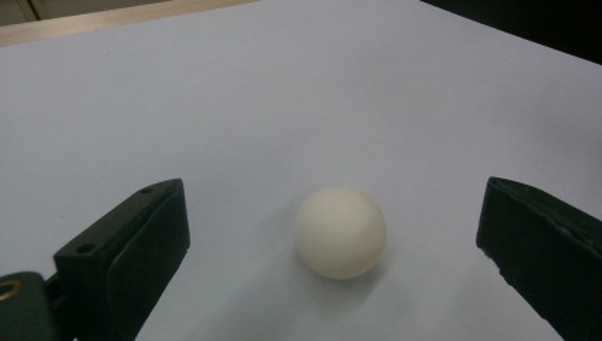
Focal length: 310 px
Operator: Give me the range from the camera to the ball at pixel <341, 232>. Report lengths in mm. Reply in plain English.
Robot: The ball at pixel <341, 232> is at a depth of 120 mm.
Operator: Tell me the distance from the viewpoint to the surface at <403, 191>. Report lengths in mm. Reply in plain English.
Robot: The surface at <403, 191> appears at a camera distance of 188 mm.
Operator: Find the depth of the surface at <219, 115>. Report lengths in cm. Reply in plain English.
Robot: Looking through the camera, the surface at <219, 115> is about 21.8 cm away.
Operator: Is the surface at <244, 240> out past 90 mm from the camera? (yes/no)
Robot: yes
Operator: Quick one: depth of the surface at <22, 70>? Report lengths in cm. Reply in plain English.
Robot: Seen from the camera, the surface at <22, 70> lies at a depth of 23.0 cm.
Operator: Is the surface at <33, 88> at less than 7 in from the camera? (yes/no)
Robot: no
